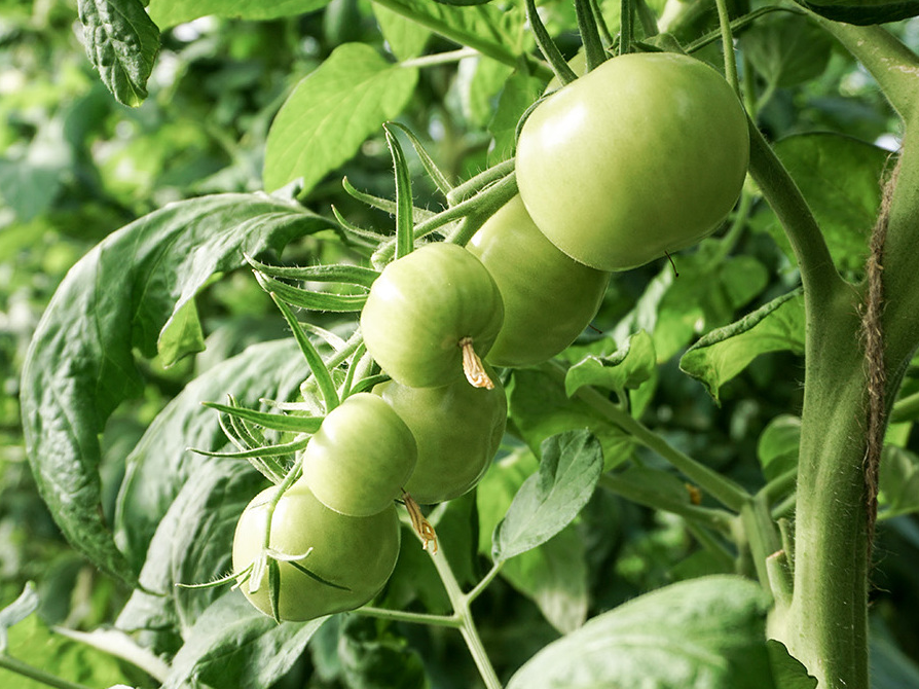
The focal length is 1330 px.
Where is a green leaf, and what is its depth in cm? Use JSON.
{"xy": [121, 326], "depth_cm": 51.7}
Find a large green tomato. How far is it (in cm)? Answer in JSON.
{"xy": [632, 160], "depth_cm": 34.9}
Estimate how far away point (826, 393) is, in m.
0.444
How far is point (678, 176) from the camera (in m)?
0.349
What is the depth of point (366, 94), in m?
0.657
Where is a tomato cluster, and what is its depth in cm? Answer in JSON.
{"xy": [494, 314], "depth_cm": 37.4}
